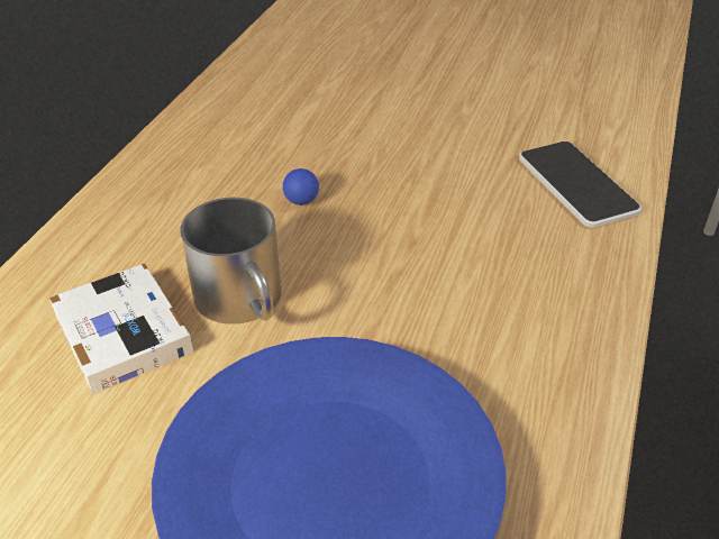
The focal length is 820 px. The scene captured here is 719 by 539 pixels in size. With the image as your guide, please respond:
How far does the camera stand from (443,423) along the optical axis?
65.6cm

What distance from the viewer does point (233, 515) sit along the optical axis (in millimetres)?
604

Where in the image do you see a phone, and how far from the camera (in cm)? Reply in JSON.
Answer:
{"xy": [580, 184], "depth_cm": 90.6}

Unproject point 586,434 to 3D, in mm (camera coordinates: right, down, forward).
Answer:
(185, 134, 664)

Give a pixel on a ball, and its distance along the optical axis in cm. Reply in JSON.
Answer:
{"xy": [300, 186], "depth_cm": 86.5}

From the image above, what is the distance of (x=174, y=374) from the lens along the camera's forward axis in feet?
2.338

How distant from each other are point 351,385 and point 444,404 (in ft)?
0.267

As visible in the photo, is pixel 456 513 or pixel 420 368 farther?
pixel 420 368

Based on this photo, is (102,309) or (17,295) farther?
(17,295)

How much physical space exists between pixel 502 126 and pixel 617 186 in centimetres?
17.6

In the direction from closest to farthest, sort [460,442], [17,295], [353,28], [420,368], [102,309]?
[460,442] < [420,368] < [102,309] < [17,295] < [353,28]

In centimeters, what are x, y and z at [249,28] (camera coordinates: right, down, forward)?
(-16.3, -35.9, 121.7)

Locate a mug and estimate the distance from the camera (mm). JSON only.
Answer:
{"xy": [234, 273], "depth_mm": 717}

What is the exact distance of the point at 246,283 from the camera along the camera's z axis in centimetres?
72.9

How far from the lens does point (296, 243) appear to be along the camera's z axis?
2.772ft

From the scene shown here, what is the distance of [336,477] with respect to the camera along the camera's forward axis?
629 millimetres

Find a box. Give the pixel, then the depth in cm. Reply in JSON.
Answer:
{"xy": [120, 327], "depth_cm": 72.1}

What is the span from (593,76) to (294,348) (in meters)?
0.637

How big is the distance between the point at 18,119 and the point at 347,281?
219.9 cm

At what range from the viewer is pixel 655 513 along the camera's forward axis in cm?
156.7

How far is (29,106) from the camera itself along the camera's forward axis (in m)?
2.707
